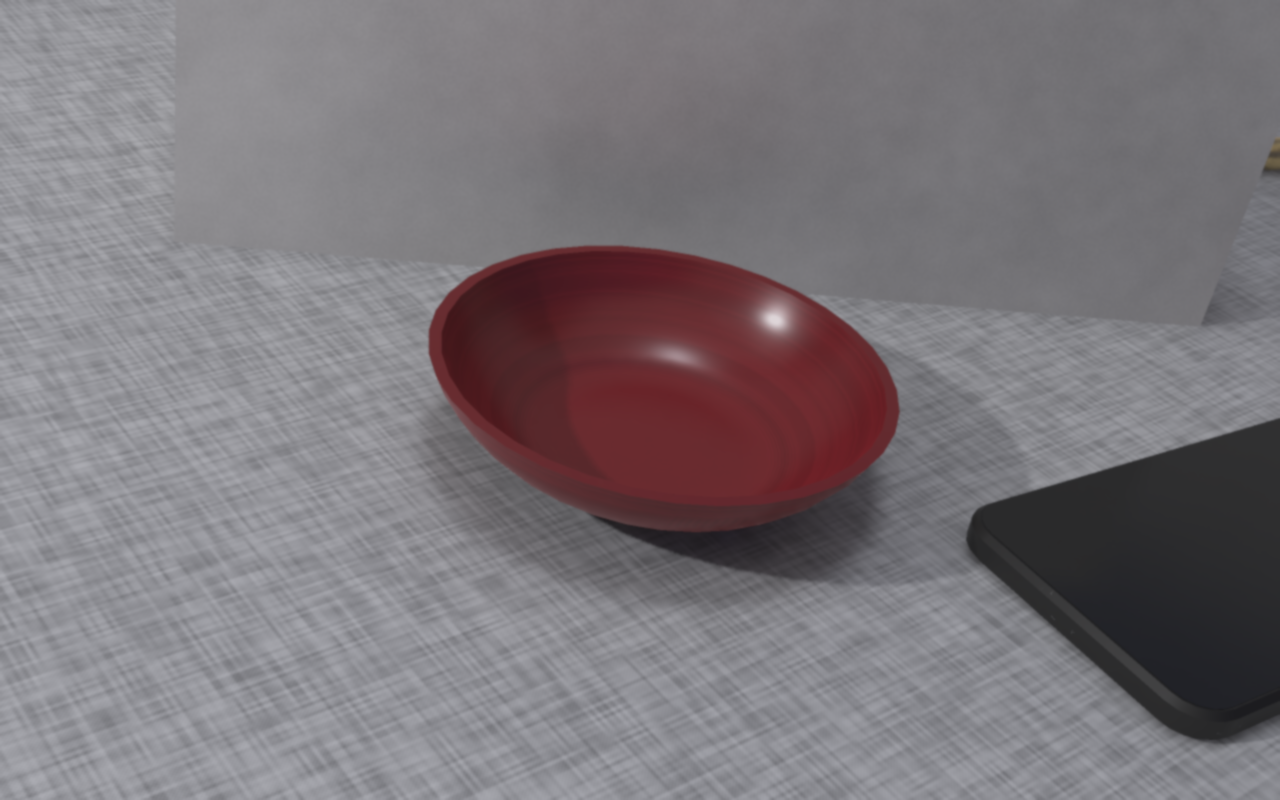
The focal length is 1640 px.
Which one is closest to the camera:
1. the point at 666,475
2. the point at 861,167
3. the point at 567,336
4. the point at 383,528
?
the point at 383,528

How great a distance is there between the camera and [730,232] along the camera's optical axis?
459 mm

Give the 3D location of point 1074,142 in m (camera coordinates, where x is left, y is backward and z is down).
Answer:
(-0.121, -0.456, -0.071)

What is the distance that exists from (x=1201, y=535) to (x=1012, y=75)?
13.5 centimetres

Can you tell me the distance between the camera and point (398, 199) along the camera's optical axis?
0.44 metres

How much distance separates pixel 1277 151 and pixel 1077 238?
17.7 cm

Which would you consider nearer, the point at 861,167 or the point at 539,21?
the point at 539,21

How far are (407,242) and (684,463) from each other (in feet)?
0.37

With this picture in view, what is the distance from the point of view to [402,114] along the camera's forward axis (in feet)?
1.40

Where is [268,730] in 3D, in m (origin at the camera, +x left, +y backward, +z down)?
(0.068, -0.299, 0.060)

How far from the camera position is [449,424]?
0.39 meters

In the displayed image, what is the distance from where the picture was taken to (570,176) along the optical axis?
1.455 feet

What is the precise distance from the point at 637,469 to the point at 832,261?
11.8cm

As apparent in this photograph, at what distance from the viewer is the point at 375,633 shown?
325mm

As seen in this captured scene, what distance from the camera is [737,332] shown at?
1.376 feet

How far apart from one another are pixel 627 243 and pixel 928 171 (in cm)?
8.6

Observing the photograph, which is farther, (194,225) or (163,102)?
(163,102)

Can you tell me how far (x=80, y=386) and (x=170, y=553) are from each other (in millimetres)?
65

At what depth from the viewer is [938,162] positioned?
1.490ft

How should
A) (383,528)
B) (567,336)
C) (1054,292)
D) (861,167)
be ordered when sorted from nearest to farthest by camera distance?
1. (383,528)
2. (567,336)
3. (861,167)
4. (1054,292)

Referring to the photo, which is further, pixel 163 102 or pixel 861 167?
pixel 163 102

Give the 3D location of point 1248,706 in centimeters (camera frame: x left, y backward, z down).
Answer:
(-12.5, -33.7, 6.3)

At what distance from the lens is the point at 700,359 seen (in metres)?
0.42
